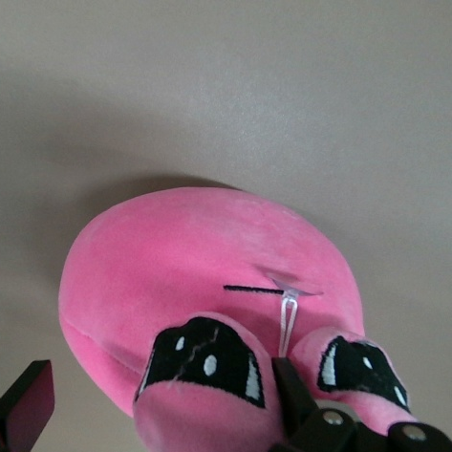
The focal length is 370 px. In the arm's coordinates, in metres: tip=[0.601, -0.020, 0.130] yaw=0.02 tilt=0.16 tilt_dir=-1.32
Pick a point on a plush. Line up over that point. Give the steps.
Plush: at (181, 267)
Where the gripper would land: (164, 261)
Offset right in the picture ≈ 0.010 m
Offset up in the picture ≈ 0.039 m
Picture right, in the arm's axes = (cos(yaw), sin(yaw)) = (cos(0.02), sin(0.02)) = (1.000, 0.020)
Picture up, in the arm's axes = (-sin(yaw), cos(yaw)) = (-0.020, 1.000)
Move = offset right × picture right + offset up × picture up = 0.010 × (1.000, 0.020) + 0.039 × (-0.020, 1.000) = (0.009, 0.039) m
Target = tip + move = (0.601, -0.020) + (0.009, 0.039) = (0.610, 0.019) m
Distance to move = √(0.009² + 0.039²) = 0.040 m
Lined up to begin with (within 0.02 m)? 0.040 ≥ 0.02, so no
